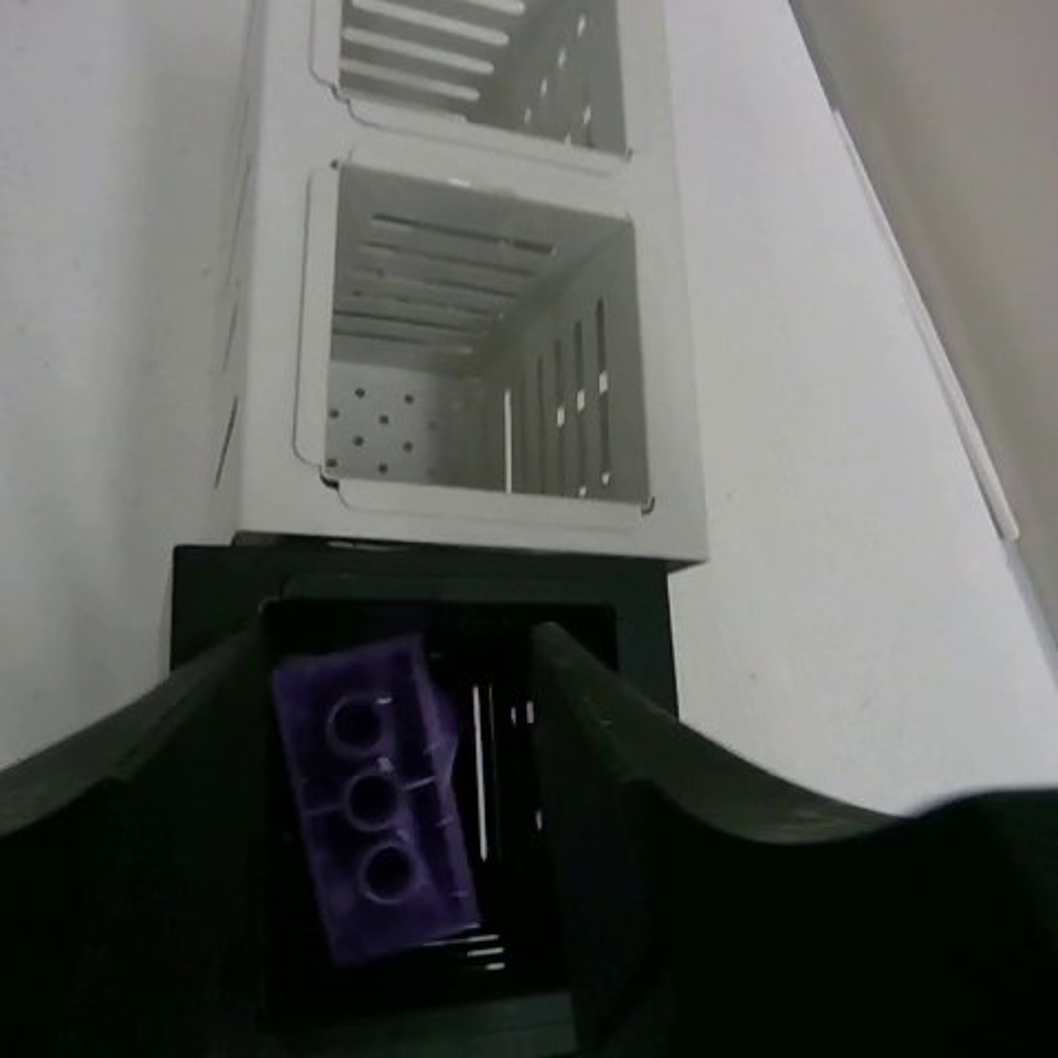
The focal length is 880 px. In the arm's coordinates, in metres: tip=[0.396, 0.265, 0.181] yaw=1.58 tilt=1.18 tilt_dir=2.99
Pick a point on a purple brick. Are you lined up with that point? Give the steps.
Purple brick: at (366, 721)
Going straight down, the gripper lands at: (352, 669)
Offset right in the picture ≈ 0.003 m
Offset up in the picture ≈ -0.010 m
Picture right, in the arm's axes = (cos(yaw), sin(yaw)) = (cos(1.58), sin(1.58)) = (-0.009, 1.000)
Picture up, in the arm's axes = (-sin(yaw), cos(yaw)) = (-1.000, -0.009)
Move = offset right · picture right + offset up · picture up = 0.003 · (-0.009, 1.000) + (-0.010) · (-1.000, -0.009) = (0.010, 0.003) m
Goal = tip + move = (0.396, 0.265) + (0.010, 0.003) = (0.406, 0.268) m
Length of the move = √(0.010² + 0.003²) = 0.010 m
Lined up (within 0.02 m)? 0.010 < 0.02, so yes
